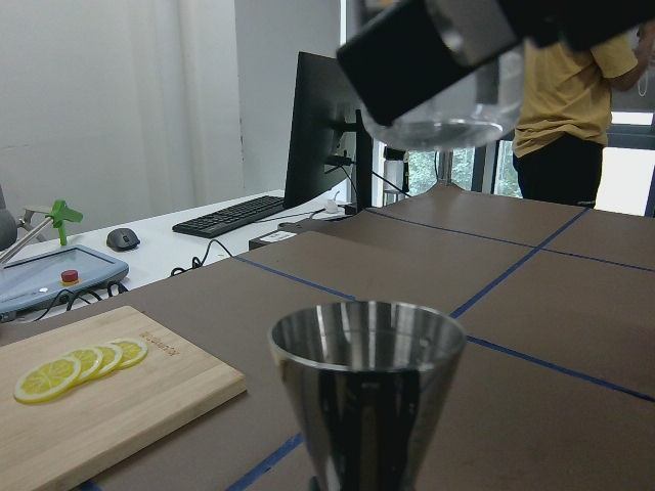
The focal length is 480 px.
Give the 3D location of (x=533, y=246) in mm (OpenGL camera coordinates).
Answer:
(391, 4, -905)

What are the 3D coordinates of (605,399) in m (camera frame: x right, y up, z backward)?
(0.270, -0.147, -0.461)

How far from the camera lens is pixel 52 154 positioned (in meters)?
2.36

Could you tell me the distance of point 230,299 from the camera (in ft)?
2.21

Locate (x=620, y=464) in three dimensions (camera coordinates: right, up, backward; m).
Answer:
(0.235, -0.175, -0.380)

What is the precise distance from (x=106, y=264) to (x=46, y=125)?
170.7 centimetres

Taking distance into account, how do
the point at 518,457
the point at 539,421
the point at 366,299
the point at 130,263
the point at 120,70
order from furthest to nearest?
the point at 120,70 > the point at 130,263 > the point at 366,299 > the point at 539,421 > the point at 518,457

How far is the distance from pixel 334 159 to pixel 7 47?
1851mm

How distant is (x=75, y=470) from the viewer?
1.159 feet

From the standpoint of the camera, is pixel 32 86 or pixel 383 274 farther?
pixel 32 86

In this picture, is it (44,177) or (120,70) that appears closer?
(44,177)

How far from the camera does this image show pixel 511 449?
15.64 inches

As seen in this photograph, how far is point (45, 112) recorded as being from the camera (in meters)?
2.29

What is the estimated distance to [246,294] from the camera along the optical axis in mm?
690

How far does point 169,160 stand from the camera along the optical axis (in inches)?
106.70

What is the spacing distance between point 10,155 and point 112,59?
710mm

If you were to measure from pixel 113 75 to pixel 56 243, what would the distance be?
1.62 m

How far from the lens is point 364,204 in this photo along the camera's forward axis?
1.23 m

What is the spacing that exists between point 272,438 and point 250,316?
23.4 cm

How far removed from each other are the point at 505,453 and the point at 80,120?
2.60 metres

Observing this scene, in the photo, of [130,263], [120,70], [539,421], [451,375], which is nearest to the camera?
[451,375]

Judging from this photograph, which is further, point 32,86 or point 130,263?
point 32,86

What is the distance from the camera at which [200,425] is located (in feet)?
1.40
